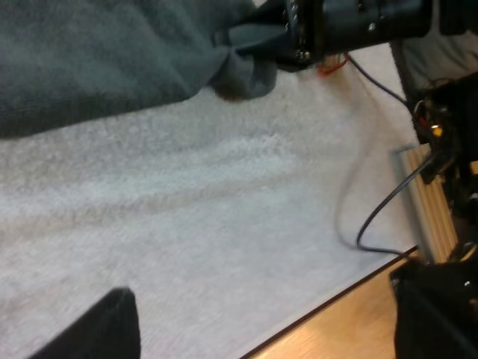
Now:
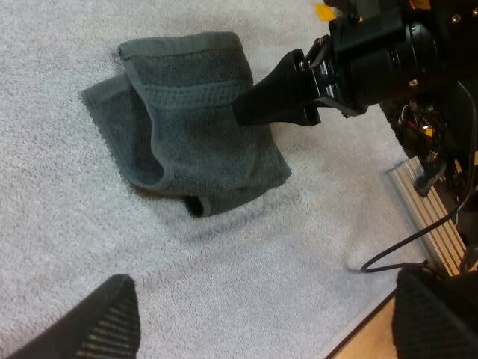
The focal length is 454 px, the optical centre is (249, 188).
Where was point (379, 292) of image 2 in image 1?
[367, 265]
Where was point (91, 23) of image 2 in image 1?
out of view
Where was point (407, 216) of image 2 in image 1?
[407, 199]
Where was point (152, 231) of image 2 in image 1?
[162, 155]
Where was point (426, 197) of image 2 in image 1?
[430, 184]
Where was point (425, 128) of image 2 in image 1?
[434, 127]
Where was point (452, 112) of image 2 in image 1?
[463, 117]
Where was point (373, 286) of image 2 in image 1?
[363, 257]
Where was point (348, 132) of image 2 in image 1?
[366, 105]
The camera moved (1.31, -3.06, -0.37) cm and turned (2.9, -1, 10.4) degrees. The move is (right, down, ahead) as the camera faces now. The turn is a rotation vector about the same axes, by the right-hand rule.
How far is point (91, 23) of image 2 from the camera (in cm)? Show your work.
Same point in image 1: out of view, so can't triangulate
Depth ~ 41.2 cm
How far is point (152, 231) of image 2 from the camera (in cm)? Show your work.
Same point in image 1: (162, 155)
Lens distortion: small
Corrected for the turn = (162, 155) rotated by (-2.9, 1, -10.4) degrees = (168, 193)
Disparity in y = 193 - 231 = -38 px
Pixels from centre = 193 - 188 = 5 px
Depth = (focal length * move down - pixels from centre * move ahead) / disparity = (454 * (-3.06) - 5 * (-0.37)) / (-38) = (-1389.24 - (-1.85)) / (-38) = -1387.39 / (-38) = 36.5 cm
